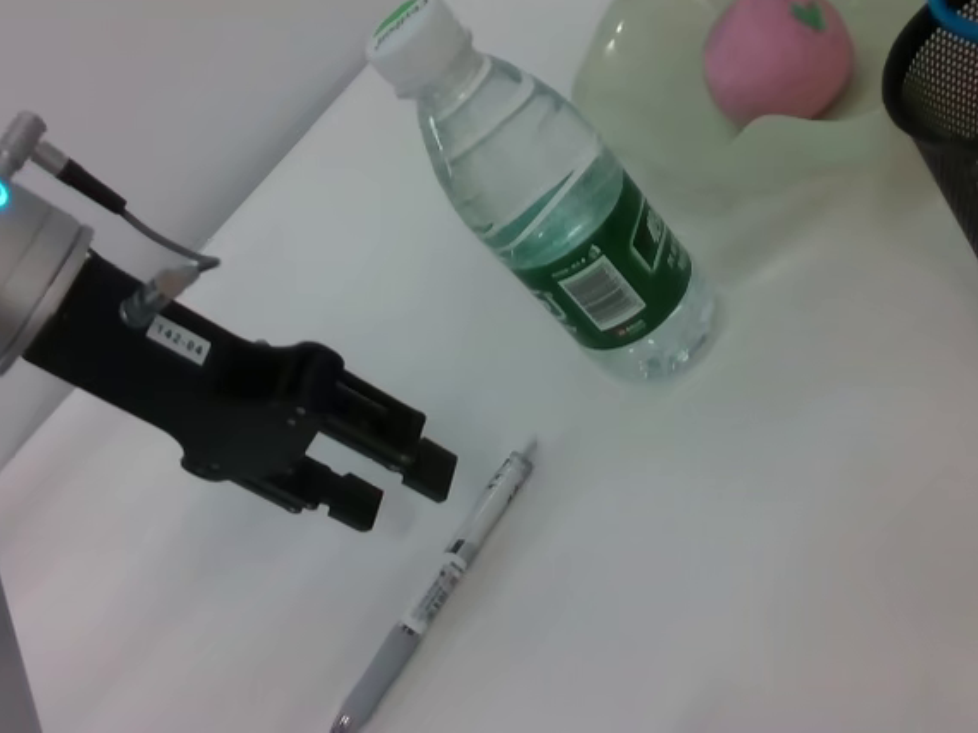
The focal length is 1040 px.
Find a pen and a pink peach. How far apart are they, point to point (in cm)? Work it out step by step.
Pen: pixel (450, 569), depth ≈ 42.6 cm
Pink peach: pixel (779, 50), depth ≈ 44.5 cm
Gap in the image plane ≈ 25.8 cm
Depth gap = 44.5 - 42.6 = 1.9 cm
Total distance = √(gap in the image plane² + depth gap²) = √(25.8² + 1.9²) = 25.9 cm
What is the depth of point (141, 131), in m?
0.84
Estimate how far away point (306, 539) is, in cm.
51.3
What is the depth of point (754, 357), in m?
0.41
